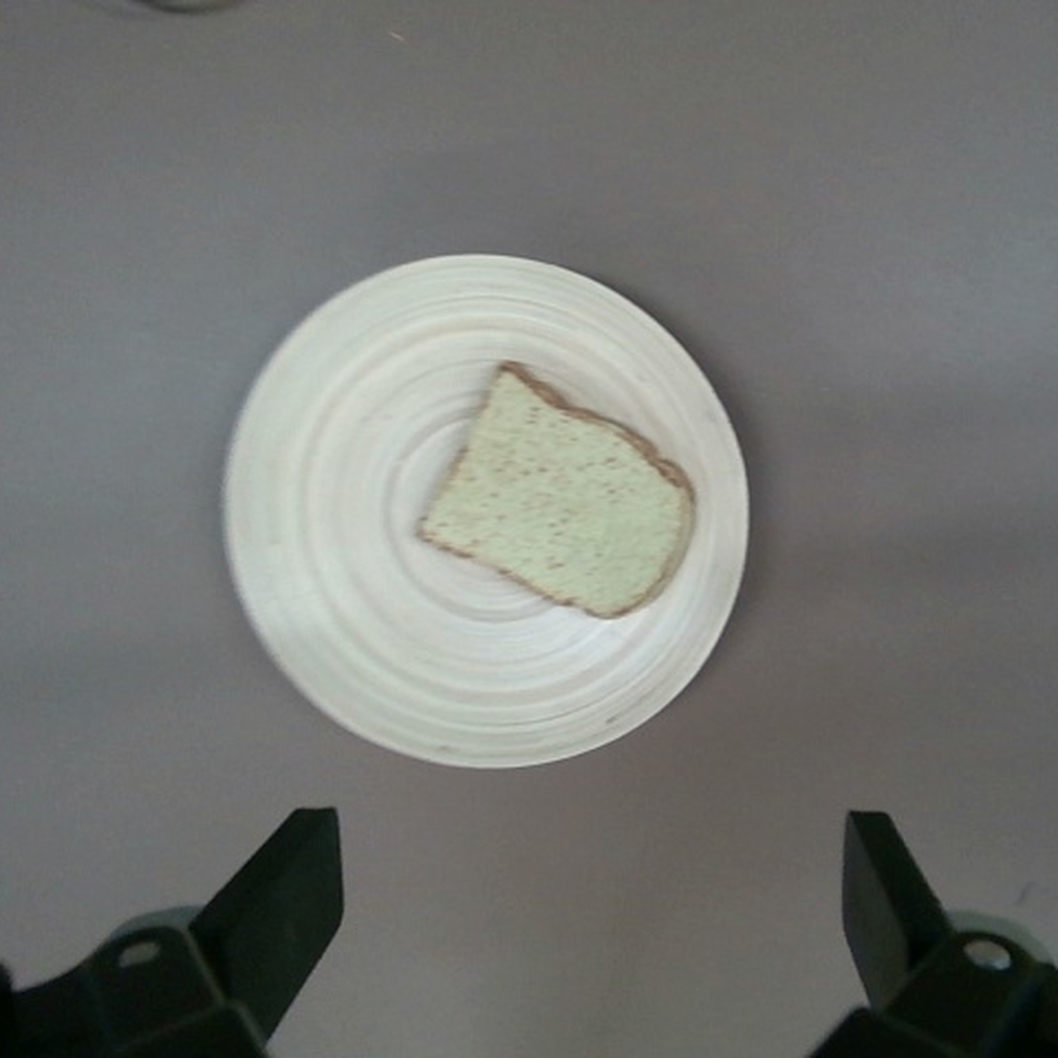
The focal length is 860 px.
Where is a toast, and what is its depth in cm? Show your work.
Location: (563, 492)
Edges: (463, 447), (682, 560)
Size in the image = sqrt((682 - 463)^2 + (560 - 447)^2) = 246 px
Actual size ≈ 14.4 cm
Depth = focal length * actual size / size in the image = 860 * 14.4 / 246 = 50.3 cm
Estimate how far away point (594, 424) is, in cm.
48.9
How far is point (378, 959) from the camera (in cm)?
58.2
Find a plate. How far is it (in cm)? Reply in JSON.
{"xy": [353, 574], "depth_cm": 52.1}
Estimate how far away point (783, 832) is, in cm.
57.8
